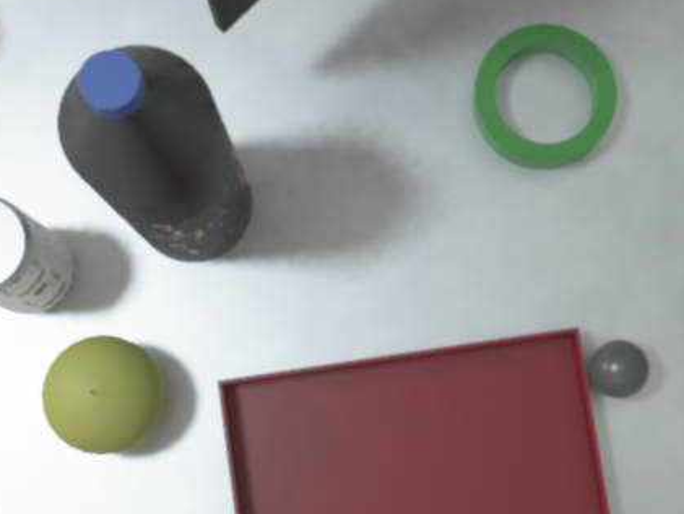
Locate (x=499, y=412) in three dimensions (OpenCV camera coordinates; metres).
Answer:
(0.115, 0.113, 0.889)

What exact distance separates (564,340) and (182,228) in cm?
29.9

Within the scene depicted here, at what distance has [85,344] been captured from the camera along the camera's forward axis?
2.760 feet

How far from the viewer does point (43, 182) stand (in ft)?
3.025

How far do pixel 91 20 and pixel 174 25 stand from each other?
62 millimetres

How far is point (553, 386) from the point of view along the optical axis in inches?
35.08

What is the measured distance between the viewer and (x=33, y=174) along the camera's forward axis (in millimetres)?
923

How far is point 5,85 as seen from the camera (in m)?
0.934

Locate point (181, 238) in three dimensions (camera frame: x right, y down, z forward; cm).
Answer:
(-10.4, -1.2, 80.7)

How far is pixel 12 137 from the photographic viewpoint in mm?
928

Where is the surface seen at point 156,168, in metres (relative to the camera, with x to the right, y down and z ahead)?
(-0.099, -0.047, 0.665)

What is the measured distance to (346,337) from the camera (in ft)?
2.958

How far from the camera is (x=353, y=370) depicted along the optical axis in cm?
89.5

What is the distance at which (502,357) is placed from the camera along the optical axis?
89.5 centimetres
